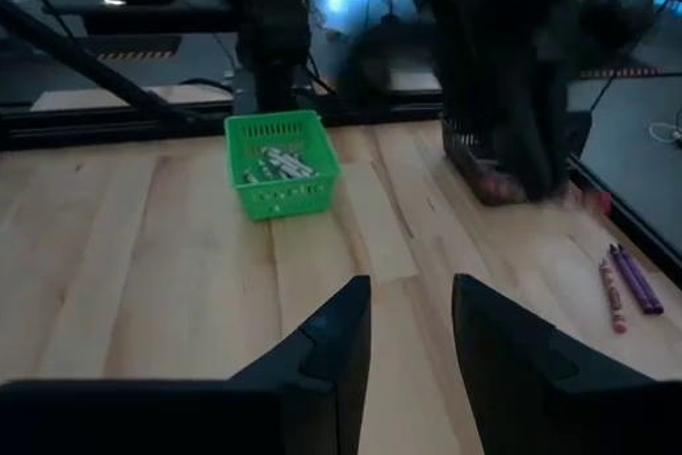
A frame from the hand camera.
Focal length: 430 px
Prompt: Forward distance along the gripper's pointing direction, fingertips to the purple crayon seen at (622, 250)?
Response: 31.9 centimeters.

Prompt: Is the purple crayon seen at (622, 250) on the gripper's right or left side?
Response: Right.

